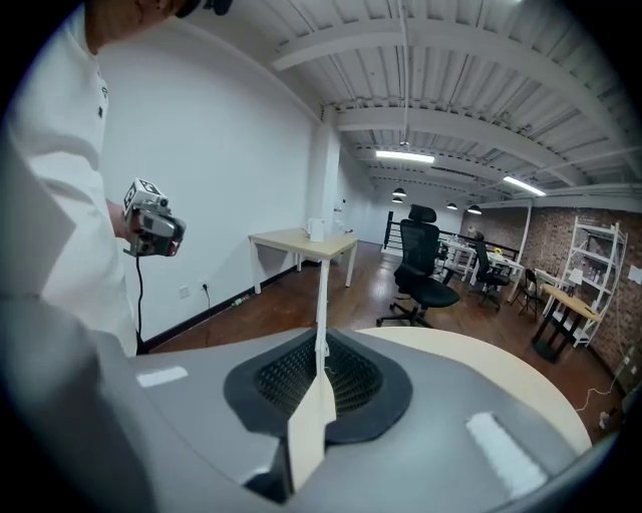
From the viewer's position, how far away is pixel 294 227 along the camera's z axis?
229.6 cm

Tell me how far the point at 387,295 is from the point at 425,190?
17.118ft

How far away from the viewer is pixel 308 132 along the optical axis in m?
1.992

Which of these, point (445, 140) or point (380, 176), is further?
point (380, 176)

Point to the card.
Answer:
[319,402]

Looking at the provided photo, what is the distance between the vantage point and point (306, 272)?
2.535 metres

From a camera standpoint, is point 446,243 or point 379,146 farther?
point 379,146

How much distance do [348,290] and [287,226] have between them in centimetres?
125.8

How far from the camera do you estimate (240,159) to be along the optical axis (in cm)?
121.2

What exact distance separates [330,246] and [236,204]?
1.001 metres

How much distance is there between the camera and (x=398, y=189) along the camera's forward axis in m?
4.721

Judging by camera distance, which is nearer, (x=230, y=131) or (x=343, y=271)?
(x=230, y=131)

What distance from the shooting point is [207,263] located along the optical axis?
116.2cm

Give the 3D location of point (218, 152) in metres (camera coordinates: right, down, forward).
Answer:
(-0.891, -0.873, 1.002)

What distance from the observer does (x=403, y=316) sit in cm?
139.4

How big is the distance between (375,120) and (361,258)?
9.262ft

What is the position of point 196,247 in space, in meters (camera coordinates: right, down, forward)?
(-1.047, -0.054, 1.046)

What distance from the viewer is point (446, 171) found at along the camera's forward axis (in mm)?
3337
